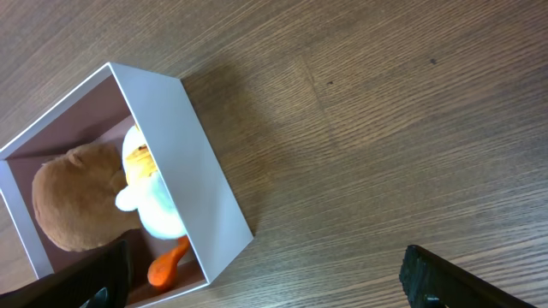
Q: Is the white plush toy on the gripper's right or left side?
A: left
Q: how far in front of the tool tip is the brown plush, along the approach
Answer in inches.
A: 6.5
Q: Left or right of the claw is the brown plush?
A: left
